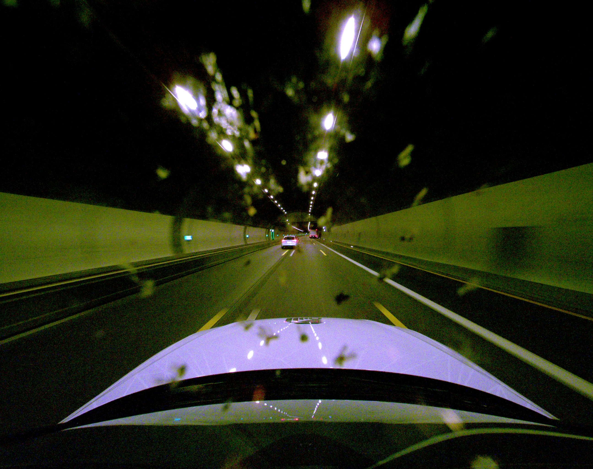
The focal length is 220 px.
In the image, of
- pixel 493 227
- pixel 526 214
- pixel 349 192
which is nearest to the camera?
pixel 526 214

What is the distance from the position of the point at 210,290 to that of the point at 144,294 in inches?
64.3

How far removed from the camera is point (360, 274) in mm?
8321

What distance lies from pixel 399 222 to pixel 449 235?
5.54 meters

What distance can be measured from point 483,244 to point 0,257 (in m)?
16.7

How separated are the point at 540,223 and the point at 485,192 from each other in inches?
82.4

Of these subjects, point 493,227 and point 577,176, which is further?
point 493,227

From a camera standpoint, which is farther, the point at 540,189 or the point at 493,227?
the point at 493,227

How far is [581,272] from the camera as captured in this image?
5236mm

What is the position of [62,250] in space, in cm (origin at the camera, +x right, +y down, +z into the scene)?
(-993, 71, 924)

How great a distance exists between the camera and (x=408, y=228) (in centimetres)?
1437

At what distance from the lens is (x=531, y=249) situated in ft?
21.4

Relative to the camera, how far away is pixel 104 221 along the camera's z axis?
11.2 m

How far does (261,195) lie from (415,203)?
885 inches

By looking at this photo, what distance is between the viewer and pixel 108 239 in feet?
37.5

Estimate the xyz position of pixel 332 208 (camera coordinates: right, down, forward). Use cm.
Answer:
(519, -407, 3645)

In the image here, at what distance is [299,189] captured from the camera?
1308 inches

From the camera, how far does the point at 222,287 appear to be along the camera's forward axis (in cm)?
642

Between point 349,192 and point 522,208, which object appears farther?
point 349,192

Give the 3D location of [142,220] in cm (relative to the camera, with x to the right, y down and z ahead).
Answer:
(-978, -77, 1375)

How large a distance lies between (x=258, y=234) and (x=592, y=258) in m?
46.4

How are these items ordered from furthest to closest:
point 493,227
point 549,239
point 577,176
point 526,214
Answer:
point 493,227 → point 526,214 → point 549,239 → point 577,176

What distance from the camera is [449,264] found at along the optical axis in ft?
32.2
